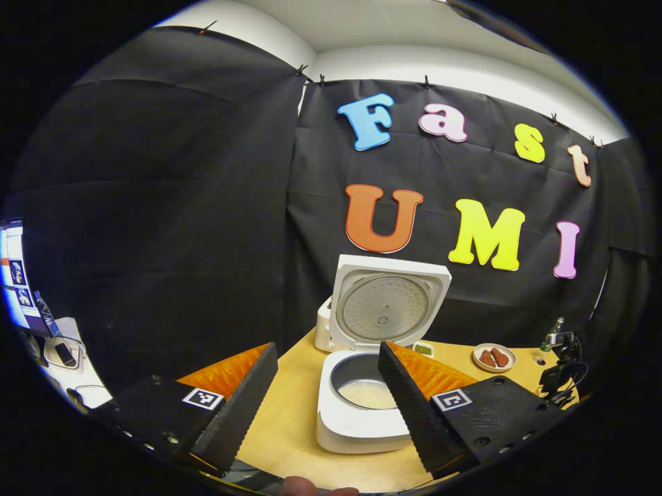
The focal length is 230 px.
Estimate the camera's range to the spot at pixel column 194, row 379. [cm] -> The depth is 7.7 cm.
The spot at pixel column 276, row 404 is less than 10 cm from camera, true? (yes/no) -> No
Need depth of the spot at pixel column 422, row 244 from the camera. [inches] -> 31.7 in or so.
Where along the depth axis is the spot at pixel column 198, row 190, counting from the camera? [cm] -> Around 58.0 cm.
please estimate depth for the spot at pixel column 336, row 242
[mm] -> I'd say 883 mm.
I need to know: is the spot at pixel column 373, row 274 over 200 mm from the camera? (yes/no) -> Yes
